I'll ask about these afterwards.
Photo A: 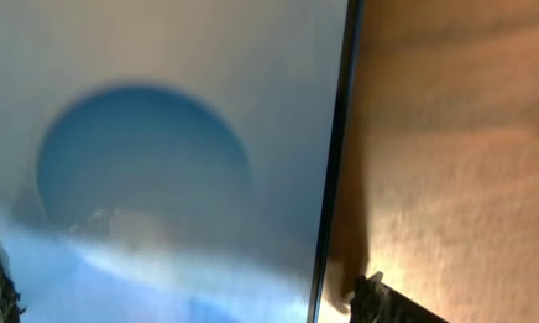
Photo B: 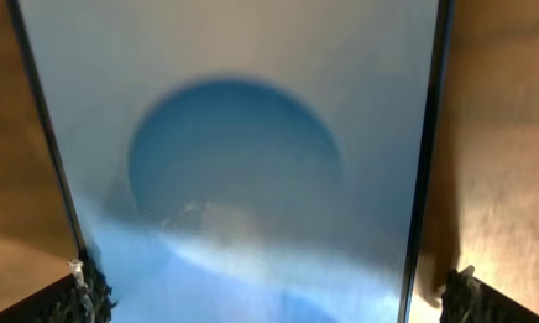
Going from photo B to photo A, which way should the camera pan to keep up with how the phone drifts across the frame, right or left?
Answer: Left.
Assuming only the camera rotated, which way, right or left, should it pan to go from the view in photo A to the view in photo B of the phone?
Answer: Left.
